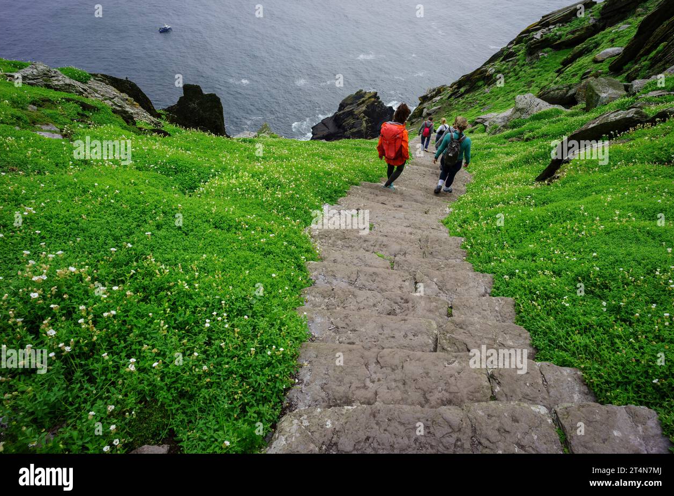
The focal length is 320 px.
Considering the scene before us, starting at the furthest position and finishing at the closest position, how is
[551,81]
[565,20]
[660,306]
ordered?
[565,20] > [551,81] > [660,306]

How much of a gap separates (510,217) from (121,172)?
14508mm

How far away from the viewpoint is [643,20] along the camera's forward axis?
33.1m

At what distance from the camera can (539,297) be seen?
8.44 meters

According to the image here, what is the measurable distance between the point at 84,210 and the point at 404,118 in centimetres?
1277

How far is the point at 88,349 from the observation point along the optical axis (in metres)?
5.49

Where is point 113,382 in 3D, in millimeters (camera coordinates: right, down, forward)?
(-3650, 2188, 5331)

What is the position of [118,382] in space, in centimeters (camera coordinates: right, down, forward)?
(-349, 214, 522)

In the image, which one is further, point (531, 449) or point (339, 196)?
point (339, 196)

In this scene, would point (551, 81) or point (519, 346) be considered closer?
point (519, 346)

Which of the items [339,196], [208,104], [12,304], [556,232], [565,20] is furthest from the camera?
[565,20]

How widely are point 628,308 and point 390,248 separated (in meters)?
6.36

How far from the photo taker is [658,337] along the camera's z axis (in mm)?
6542

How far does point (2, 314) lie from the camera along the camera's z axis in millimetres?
5501

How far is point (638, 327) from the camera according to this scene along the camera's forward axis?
6.77m

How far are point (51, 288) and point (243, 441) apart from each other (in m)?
4.61

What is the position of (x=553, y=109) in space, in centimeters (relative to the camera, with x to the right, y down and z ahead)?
(2221, -1426, 3266)

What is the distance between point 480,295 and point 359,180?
10684mm

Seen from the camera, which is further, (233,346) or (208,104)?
(208,104)

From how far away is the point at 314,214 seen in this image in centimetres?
1276

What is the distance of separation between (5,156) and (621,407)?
16.9 meters

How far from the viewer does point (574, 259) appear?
918cm

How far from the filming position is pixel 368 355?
6.41m
